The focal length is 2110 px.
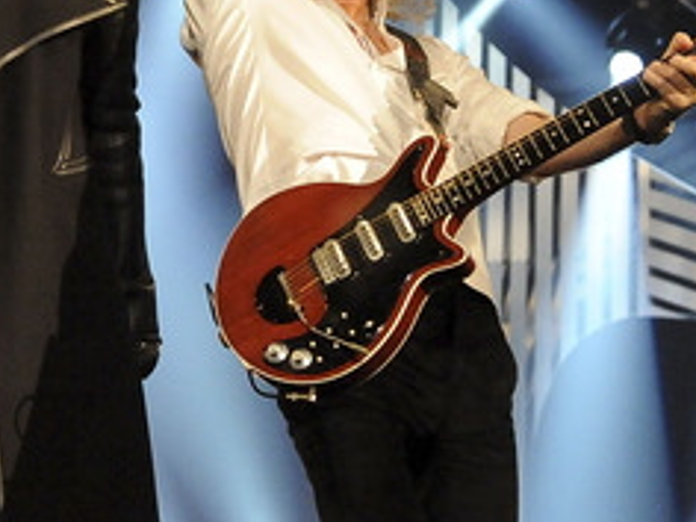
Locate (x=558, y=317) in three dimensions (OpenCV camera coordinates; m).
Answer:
(1.35, 0.36, 14.14)

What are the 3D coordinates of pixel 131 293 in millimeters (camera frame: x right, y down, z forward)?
(-361, 55, 3535)

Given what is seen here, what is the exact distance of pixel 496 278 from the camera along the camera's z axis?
46.5ft

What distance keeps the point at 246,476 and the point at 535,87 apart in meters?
3.32

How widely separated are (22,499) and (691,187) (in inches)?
414

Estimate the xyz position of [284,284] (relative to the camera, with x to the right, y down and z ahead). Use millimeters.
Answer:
(-99, 37, 3297)

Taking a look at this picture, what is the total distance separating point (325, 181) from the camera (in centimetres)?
340

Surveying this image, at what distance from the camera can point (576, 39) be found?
12.7 m

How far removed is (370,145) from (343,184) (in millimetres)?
120

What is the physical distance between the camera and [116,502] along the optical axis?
3.33 m

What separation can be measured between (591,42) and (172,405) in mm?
3805

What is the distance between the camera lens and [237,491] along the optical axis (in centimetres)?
1428

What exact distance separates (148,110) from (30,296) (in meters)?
10.4

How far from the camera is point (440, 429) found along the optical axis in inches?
131

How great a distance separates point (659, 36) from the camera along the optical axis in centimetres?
1208

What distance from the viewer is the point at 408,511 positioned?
10.5 feet

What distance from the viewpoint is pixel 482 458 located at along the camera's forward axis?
3.33 m
